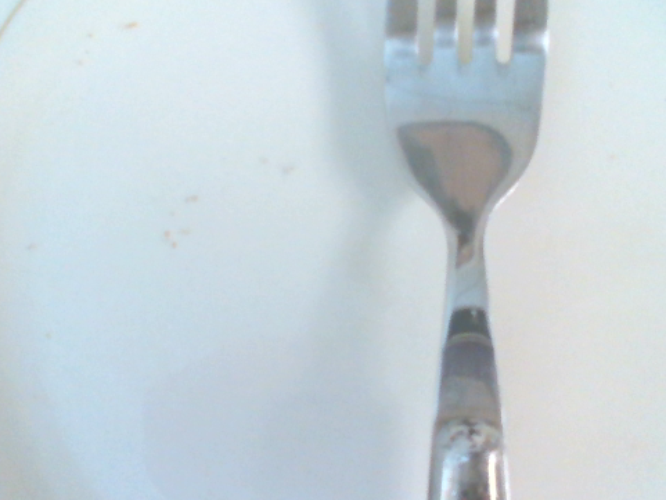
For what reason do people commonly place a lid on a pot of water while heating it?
A lid retains heat, so the water boils sooner.

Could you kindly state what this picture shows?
The picture shows a close view of a silver-coloured metal fork resting on a white surface with a few small specks.

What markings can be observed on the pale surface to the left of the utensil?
Small brownish specks are scattered across the surface.

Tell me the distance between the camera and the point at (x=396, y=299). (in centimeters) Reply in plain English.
About 16.9 centimeters.

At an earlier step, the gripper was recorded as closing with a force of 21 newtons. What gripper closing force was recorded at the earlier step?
21 newtons

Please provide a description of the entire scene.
A shiny metal fork lies on a pale, white surface that appears to be a plate, with its tines pointing towards the top of the image. A few small brownish crumbs or specks are scattered to the left of the fork. A soft shadow falls beside the fork, and the image is slightly blurry.

